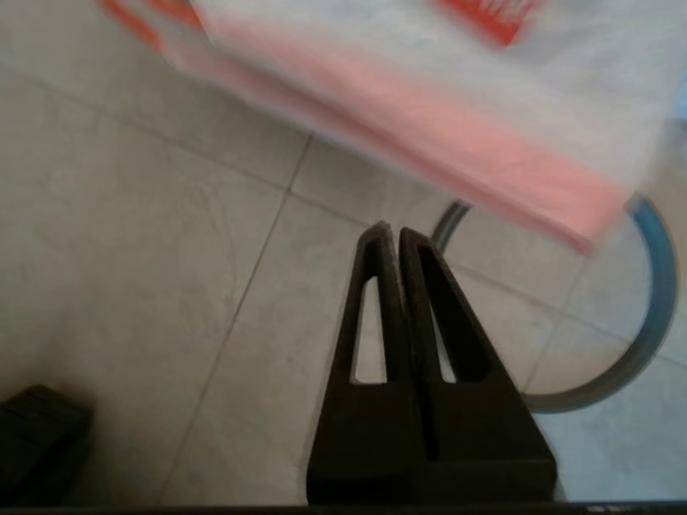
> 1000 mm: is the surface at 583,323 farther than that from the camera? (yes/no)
No
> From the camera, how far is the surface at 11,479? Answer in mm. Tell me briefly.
338 mm or so.
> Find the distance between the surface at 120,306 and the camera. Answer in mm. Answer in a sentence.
The depth is 459 mm.
